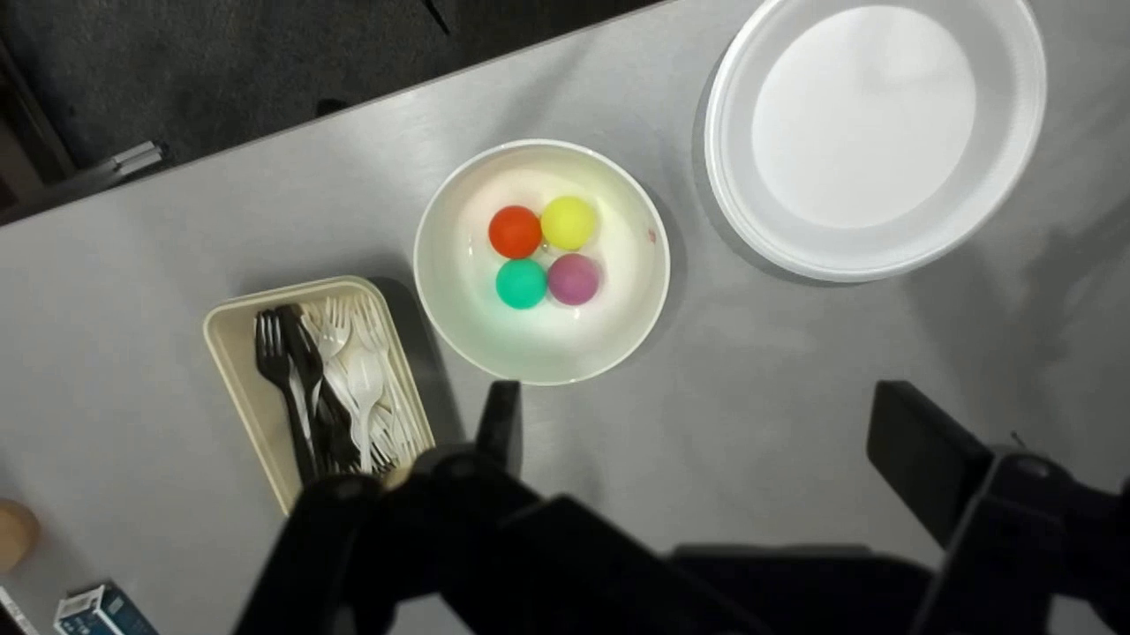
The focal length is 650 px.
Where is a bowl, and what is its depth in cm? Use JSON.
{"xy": [566, 348], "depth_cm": 50.0}
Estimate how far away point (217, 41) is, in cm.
118.6
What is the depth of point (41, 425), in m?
0.606
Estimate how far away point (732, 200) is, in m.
0.473
